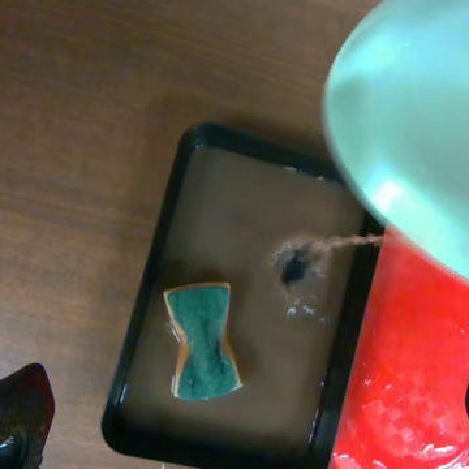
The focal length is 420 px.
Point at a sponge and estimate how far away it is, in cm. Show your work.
Pixel: (205, 379)
Endpoints: (194, 284), (208, 397)
Size in pixels = √((208 - 194)² + (397 - 284)²) = 114 px
Real size ≈ 9.4 cm
Distance = focal length · real size / size in pixels = 420 · 9.4 / 114 = 34.6 cm
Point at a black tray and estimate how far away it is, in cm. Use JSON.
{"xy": [141, 443], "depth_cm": 34.4}
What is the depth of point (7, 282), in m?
0.352
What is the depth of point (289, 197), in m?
0.394
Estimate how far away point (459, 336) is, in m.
0.412
